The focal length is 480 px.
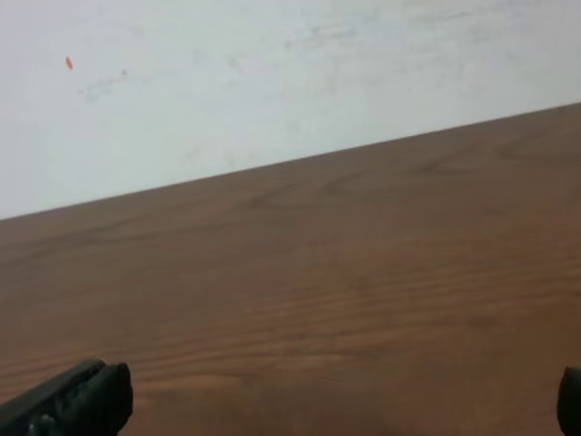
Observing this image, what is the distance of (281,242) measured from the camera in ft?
1.514

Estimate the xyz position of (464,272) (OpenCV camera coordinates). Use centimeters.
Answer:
(13.9, 4.4, 36.5)

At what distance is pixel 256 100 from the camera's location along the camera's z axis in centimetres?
58.5

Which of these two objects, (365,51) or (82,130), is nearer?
(365,51)

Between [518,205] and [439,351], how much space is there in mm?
196

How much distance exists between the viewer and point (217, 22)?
544mm

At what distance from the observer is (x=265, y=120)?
597 mm

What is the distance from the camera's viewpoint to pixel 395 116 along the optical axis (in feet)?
1.962

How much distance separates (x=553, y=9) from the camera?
0.540 m

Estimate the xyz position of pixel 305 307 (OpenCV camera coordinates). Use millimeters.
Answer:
(13, 70, 372)

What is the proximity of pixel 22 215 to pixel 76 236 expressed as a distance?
0.433 ft

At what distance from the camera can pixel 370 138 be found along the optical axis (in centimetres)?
61.1

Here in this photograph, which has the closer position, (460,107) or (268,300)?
(268,300)

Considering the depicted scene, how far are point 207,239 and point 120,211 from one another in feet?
0.528

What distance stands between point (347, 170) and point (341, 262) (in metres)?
0.182

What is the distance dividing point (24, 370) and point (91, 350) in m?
0.050

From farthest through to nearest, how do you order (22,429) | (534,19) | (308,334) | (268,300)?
(534,19), (268,300), (308,334), (22,429)

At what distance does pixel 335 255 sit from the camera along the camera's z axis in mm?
423

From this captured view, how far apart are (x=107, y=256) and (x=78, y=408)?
448 millimetres

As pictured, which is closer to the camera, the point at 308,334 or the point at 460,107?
the point at 308,334

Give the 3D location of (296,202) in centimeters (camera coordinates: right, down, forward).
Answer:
(0.8, -1.7, 52.2)

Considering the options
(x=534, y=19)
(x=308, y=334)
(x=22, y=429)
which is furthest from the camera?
(x=534, y=19)

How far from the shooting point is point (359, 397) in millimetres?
289
